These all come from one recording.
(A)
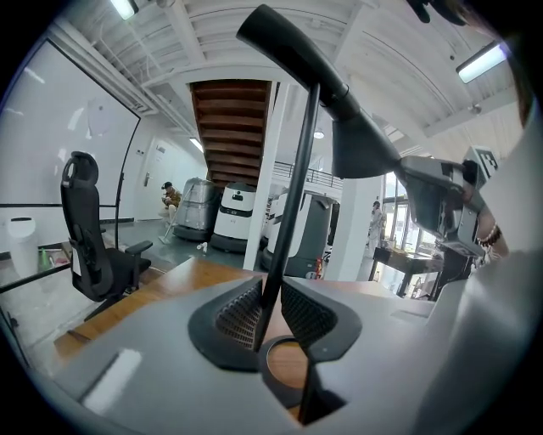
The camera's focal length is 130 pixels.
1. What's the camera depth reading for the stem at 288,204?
Roughly 0.10 metres from the viewpoint.
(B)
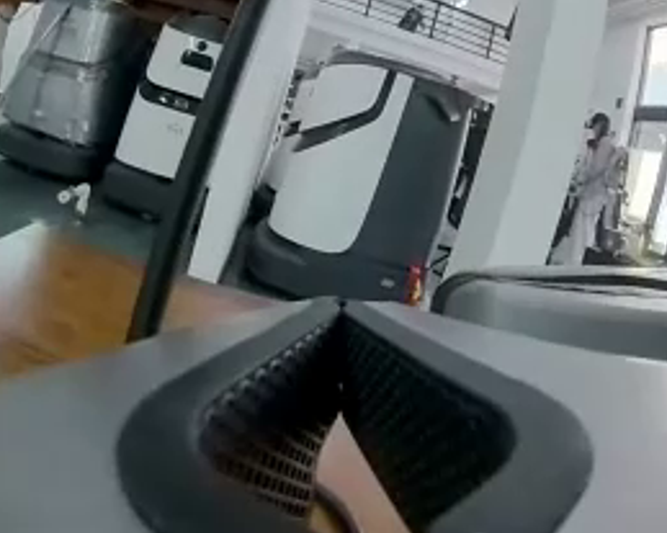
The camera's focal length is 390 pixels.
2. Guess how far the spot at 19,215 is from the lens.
It's roughly 1.44 metres from the lens.
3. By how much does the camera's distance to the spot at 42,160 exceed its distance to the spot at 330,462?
Estimated 1.40 metres.
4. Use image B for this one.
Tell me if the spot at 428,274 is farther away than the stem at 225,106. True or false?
true
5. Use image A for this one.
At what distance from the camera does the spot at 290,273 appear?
Roughly 1.42 metres from the viewpoint.
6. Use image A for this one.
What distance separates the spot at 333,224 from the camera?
Estimated at 2.02 metres.
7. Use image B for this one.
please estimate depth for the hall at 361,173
1.47 metres from the camera.
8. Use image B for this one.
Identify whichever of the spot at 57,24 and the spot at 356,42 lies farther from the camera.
The more distant is the spot at 356,42.
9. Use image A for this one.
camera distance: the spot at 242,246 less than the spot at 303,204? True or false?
false
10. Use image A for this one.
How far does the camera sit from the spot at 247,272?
About 0.56 metres.
